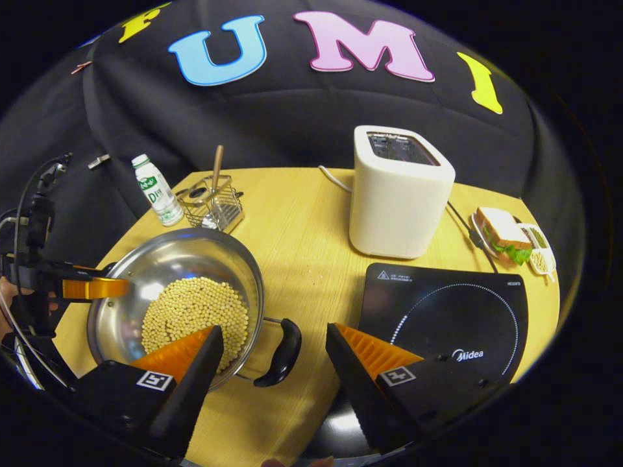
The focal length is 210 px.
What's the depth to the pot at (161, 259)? 24.6 cm
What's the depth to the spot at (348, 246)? 34.5 cm
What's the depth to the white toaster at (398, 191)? 22.6 cm
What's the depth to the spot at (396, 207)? 24.3 cm
